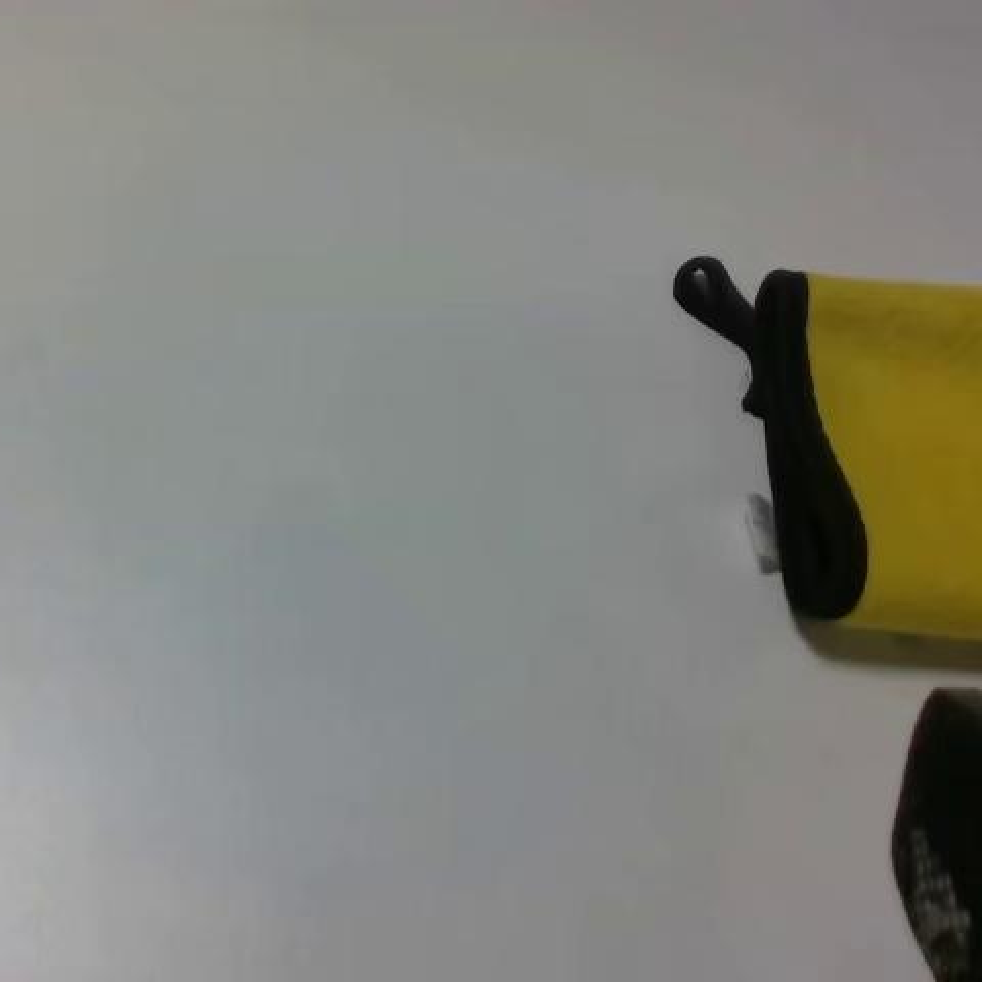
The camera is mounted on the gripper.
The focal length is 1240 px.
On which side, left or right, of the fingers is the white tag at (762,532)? right
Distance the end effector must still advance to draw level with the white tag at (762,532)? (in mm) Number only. 255
